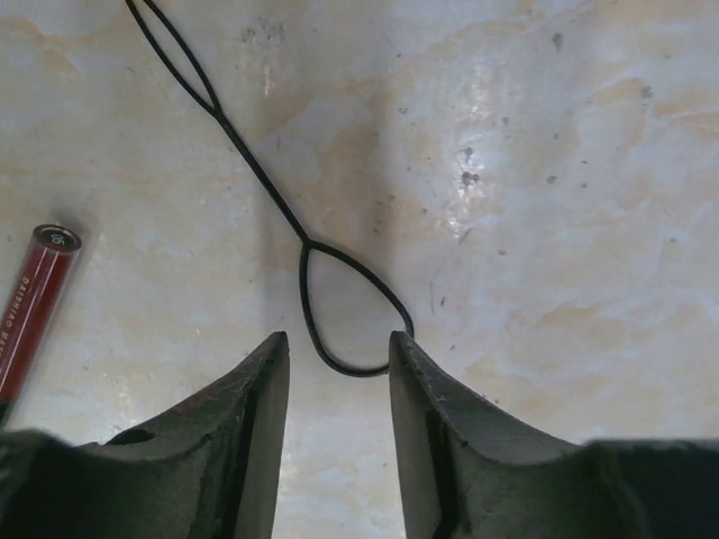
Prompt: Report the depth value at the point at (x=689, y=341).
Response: 6.6 in

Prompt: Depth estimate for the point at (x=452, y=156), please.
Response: 5.5 in

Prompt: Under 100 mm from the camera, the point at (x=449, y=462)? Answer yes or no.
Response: yes

